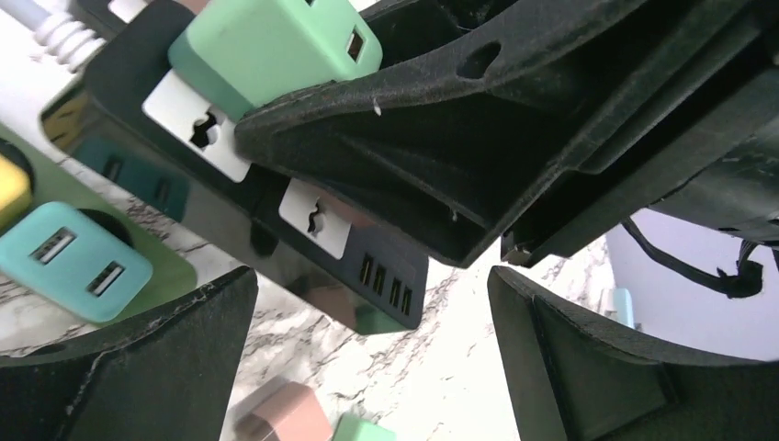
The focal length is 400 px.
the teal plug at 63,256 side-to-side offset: 0.101 m to the left
